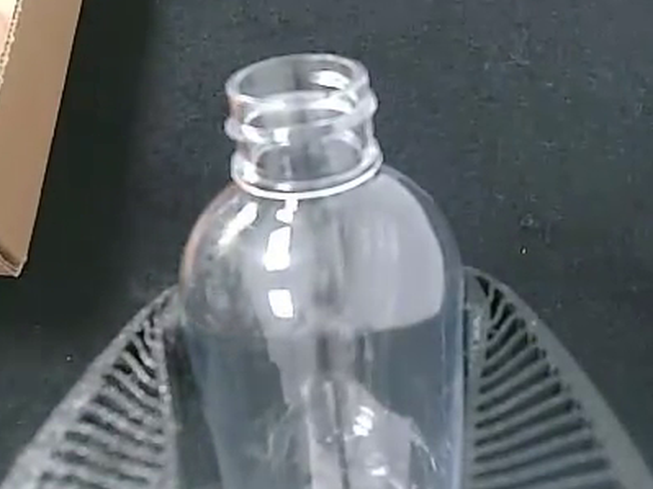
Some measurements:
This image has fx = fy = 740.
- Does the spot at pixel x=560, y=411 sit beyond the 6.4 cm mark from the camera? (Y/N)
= Y
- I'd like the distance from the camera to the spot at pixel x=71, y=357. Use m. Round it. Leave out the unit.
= 0.24
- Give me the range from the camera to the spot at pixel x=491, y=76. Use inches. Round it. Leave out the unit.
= 11
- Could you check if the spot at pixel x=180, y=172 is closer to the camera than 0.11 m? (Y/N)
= N
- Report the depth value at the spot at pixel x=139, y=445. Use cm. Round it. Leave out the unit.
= 10
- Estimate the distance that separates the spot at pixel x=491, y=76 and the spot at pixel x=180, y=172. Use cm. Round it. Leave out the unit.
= 12
